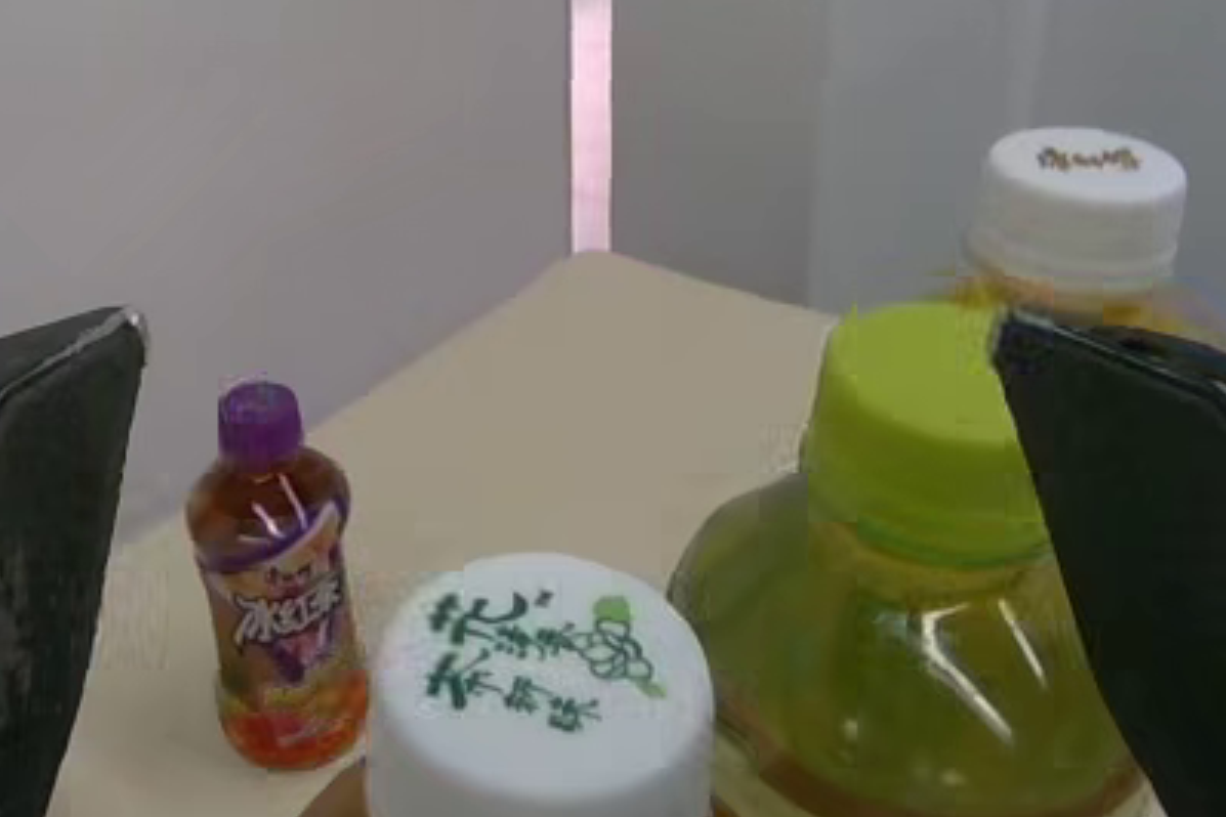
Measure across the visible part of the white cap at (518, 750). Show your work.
Physical size ≈ 2.5 cm
Endpoints: (371, 744), (709, 758)
Size in pixels = sqrt((709 - 371)^2 + (758 - 744)^2) = 338 px
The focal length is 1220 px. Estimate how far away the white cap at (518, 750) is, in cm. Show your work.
Depth = focal length * physical size / size in pixels = 1220 * 2.5 / 338 = 9.0 cm
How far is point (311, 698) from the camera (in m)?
0.446
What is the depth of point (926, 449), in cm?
12.5
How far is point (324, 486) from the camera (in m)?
0.431
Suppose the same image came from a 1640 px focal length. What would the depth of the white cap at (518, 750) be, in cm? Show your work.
Depth = focal length * physical size / size in pixels = 1640 * 2.5 / 338 = 12.1 cm
